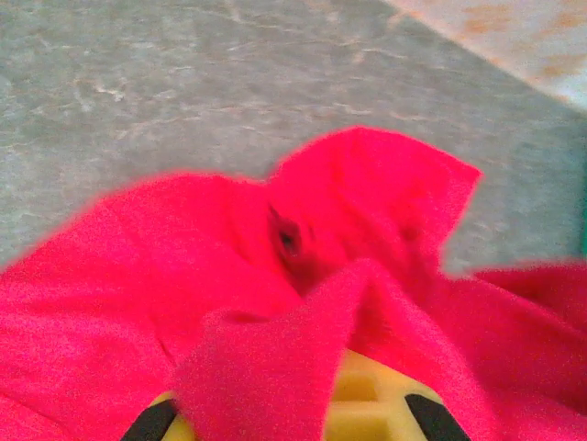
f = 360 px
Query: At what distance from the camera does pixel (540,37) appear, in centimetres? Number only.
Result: 43.6
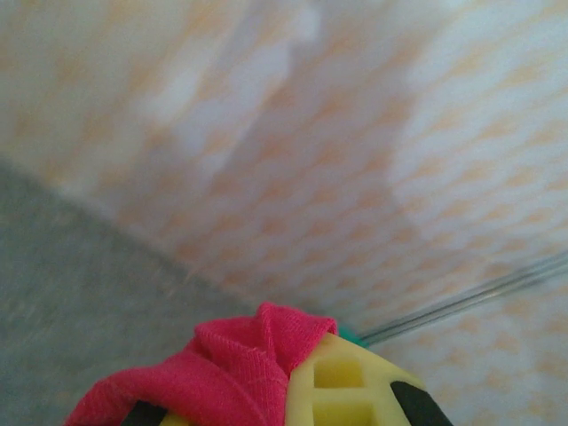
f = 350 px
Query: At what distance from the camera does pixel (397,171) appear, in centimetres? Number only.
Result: 63.2
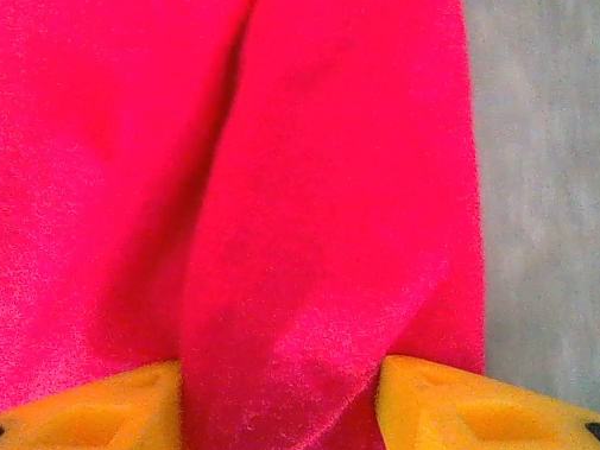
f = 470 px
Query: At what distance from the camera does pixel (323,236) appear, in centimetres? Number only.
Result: 8.0
